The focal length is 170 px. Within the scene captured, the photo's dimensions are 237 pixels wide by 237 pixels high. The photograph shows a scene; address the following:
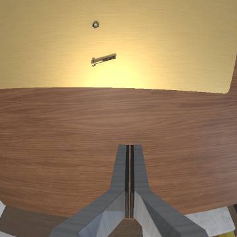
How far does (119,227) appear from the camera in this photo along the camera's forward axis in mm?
2414

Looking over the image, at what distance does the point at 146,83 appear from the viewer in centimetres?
30.1

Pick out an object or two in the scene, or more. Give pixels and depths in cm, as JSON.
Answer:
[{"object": "bolt", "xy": [102, 60], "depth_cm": 27.7}]

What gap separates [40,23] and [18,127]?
24.4 cm

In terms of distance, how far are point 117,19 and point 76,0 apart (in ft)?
0.259

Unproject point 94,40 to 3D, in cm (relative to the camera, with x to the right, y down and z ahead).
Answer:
(-4.2, -13.0, 26.8)

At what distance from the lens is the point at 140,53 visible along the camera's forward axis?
274mm

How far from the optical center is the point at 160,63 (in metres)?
0.281

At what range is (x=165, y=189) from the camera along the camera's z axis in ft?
1.484

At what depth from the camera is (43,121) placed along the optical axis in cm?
35.9

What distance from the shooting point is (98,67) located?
0.956 feet

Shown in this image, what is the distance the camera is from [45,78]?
0.308 m

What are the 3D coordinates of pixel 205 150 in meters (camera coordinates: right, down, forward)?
(0.207, 0.079, 0.373)
